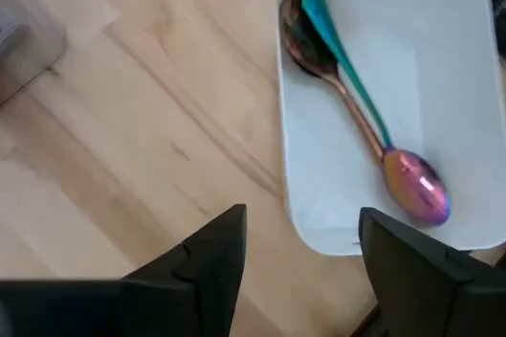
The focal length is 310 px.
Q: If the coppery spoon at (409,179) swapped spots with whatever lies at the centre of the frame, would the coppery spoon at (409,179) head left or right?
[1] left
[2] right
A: [1] left
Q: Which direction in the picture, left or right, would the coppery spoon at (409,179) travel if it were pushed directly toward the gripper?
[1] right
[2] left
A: [2] left
